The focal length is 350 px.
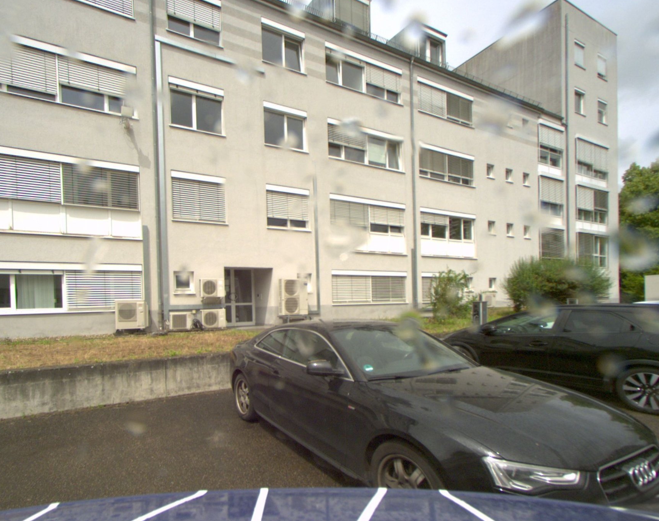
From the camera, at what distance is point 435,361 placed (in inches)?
148

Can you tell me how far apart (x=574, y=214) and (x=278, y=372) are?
27927 millimetres

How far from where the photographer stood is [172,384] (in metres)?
5.26

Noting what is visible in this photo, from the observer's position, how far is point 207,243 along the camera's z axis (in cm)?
1138

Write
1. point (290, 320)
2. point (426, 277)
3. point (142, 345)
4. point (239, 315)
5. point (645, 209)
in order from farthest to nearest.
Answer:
point (645, 209), point (426, 277), point (239, 315), point (290, 320), point (142, 345)

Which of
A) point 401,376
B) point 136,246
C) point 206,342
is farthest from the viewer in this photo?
point 136,246

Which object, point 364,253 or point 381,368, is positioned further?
point 364,253

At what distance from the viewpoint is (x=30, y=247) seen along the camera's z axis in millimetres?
8348

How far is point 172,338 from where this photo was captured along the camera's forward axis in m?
9.46

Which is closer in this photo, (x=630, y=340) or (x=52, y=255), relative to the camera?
(x=630, y=340)

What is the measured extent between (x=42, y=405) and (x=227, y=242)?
26.9ft

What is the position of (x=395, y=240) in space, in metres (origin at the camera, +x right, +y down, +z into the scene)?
(2.79, -0.83, 16.89)

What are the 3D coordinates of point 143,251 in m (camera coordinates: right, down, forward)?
(-5.71, -0.34, 10.03)

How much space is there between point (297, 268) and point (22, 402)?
10024 mm

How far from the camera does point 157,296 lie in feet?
33.2

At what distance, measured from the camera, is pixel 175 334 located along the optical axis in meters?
9.91

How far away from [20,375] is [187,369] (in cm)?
254

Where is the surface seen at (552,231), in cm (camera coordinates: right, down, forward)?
(1322, -150, 2476)

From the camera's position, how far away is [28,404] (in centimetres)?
401

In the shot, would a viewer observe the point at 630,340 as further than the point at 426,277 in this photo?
No

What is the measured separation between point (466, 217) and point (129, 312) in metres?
16.7

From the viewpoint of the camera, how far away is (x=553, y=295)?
15.5 meters

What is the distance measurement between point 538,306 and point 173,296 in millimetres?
14289
